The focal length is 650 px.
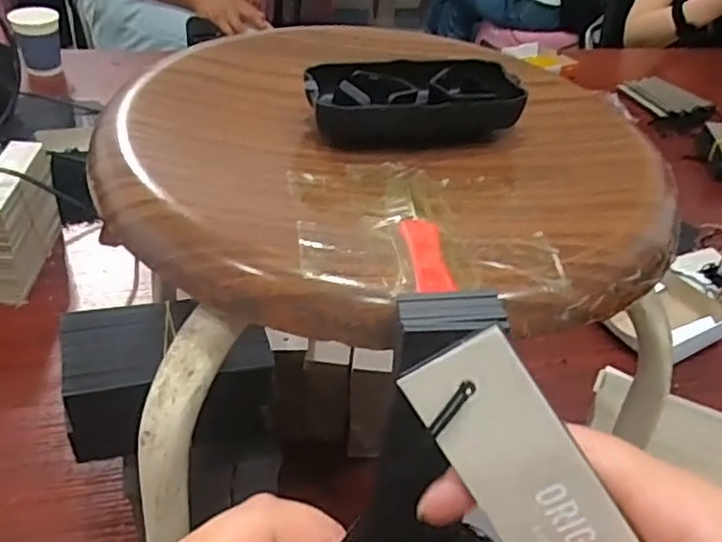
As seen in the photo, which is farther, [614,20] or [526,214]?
[614,20]

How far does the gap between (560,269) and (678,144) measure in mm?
922

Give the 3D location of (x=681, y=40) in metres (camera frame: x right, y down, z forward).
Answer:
(0.720, -0.519, 1.471)

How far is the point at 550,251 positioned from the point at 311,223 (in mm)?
95

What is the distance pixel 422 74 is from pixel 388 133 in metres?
0.035

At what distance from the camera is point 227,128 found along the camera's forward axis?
32.5 centimetres

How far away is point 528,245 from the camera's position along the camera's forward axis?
26.1 cm

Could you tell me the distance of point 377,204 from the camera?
0.287 metres

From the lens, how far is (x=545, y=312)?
0.239 metres

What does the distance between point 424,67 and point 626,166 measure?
0.382 feet

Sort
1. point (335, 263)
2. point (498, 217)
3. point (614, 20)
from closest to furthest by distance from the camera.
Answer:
point (335, 263) < point (498, 217) < point (614, 20)

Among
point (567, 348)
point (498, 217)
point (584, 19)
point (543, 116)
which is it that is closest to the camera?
point (498, 217)

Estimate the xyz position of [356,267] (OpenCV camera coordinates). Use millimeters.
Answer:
(-2, -1, 235)

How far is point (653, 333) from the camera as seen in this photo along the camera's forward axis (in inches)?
12.22

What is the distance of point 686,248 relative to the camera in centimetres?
81.2

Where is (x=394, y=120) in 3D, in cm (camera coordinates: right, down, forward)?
(1.8, -8.1, 35.2)

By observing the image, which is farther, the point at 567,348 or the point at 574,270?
the point at 567,348

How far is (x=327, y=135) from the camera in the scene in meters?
0.344

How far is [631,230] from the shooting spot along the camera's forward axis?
0.278m

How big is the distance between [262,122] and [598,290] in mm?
186

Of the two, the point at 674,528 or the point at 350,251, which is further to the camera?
the point at 350,251

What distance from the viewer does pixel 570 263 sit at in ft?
0.828

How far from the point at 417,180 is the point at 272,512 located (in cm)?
17.6
